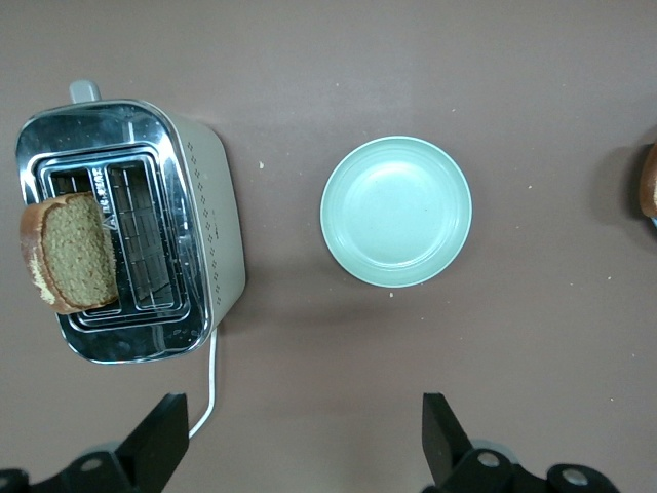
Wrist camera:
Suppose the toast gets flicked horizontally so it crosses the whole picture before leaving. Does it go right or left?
right

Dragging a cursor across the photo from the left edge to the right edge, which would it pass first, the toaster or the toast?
the toast

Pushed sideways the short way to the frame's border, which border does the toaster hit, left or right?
left

